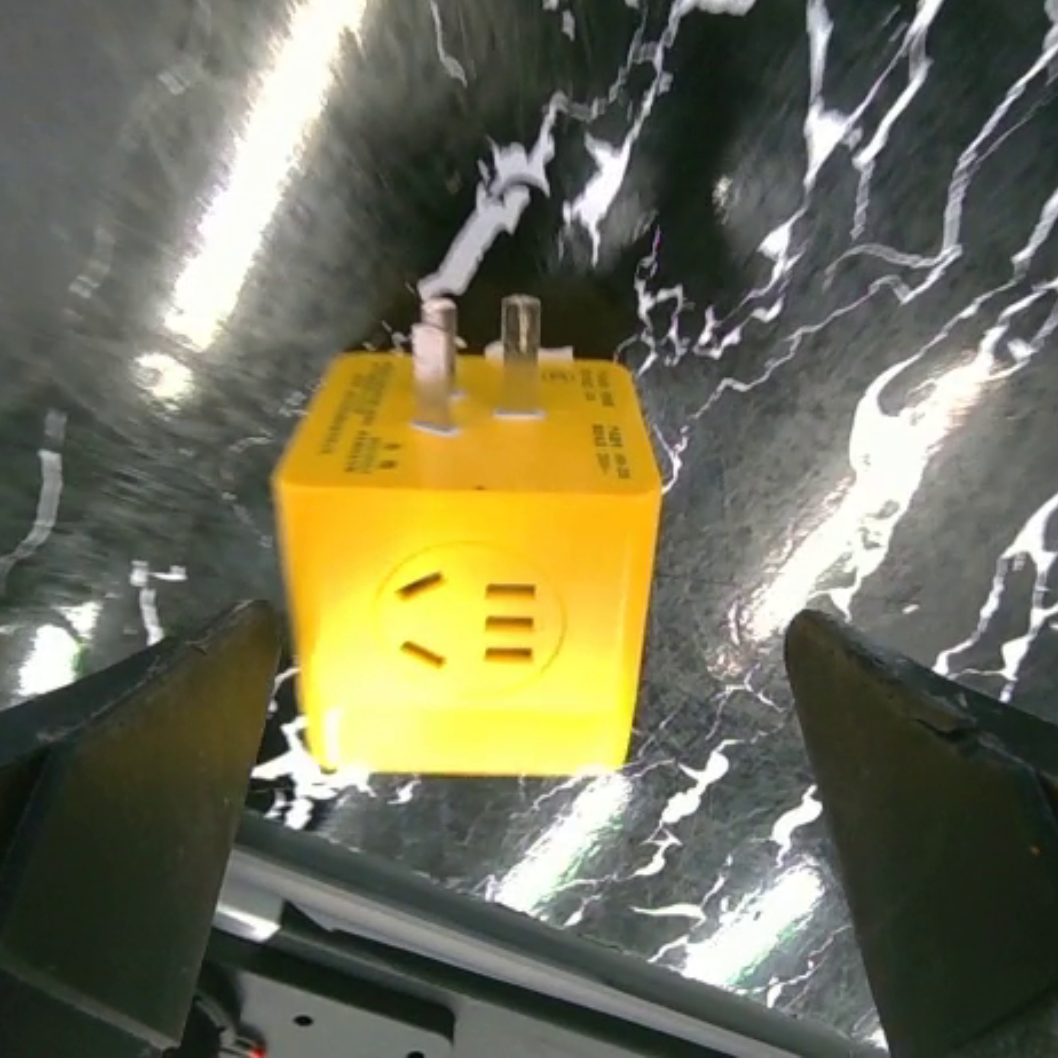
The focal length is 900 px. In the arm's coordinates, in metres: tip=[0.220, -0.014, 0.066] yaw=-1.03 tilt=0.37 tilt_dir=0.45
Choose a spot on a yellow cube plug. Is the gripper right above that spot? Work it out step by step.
Yellow cube plug: at (472, 498)
Spot straight below the gripper: (532, 632)
Gap right in the image ≈ -0.010 m
Gap up in the image ≈ 0.027 m
Image right, in the arm's axes = (cos(yaw), sin(yaw)) = (cos(-1.03), sin(-1.03)) = (0.515, -0.857)
Image up, in the arm's axes = (-sin(yaw), cos(yaw)) = (0.857, 0.515)
Move = gap right * image right + gap up * image up = -0.010 * (0.515, -0.857) + 0.027 * (0.857, 0.515) = (0.018, 0.022) m
Target = tip + move = (0.220, -0.014) + (0.018, 0.022) = (0.238, 0.008) m
Distance to move = sqrt(0.018^2 + 0.022^2) = 0.028 m
Lined up (within 0.02 m)? 0.028 >= 0.02, so no
